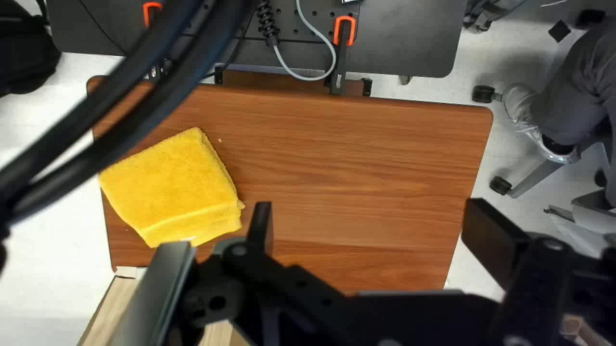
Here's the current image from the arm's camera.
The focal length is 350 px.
[INFO] viewer distance to pixel x=76, y=212: 1360 mm
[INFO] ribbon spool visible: no
[INFO] pixel x=276, y=118 depth: 518 mm
[INFO] pixel of the towel: x=171, y=187
[INFO] proximity winner the table at x=346, y=158 vs pixel x=600, y=71: the table at x=346, y=158
